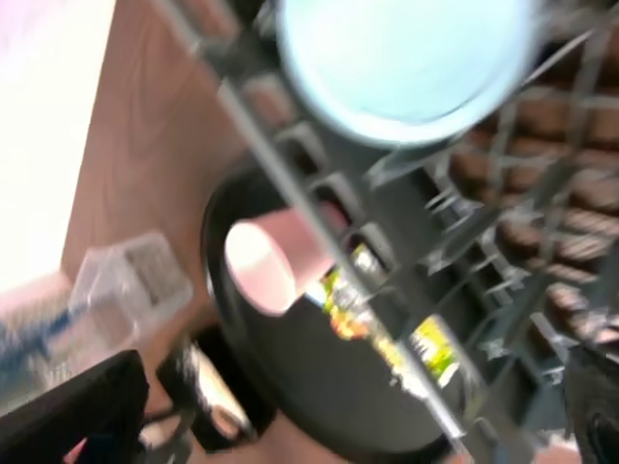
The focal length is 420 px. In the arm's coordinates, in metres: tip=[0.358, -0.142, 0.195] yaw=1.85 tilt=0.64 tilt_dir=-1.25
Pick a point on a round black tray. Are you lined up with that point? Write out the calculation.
Round black tray: at (320, 374)
Spot straight below the gripper: (529, 202)
Gap right in the picture ≈ -0.208 m
Gap up in the picture ≈ -0.295 m
Picture right, in the arm's axes = (cos(yaw), sin(yaw)) = (cos(1.85), sin(1.85)) = (-0.276, 0.961)
Picture up, in the arm's axes = (-sin(yaw), cos(yaw)) = (-0.961, -0.276)
Move = gap right × picture right + gap up × picture up = -0.208 × (-0.276, 0.961) + (-0.295) × (-0.961, -0.276) = (0.341, -0.118) m
New position = tip + move = (0.358, -0.142) + (0.341, -0.118) = (0.699, -0.260) m
Length of the move = √(0.341² + (-0.118)²) = 0.361 m
Lined up (within 0.02 m)? 0.361 ≥ 0.02, so no
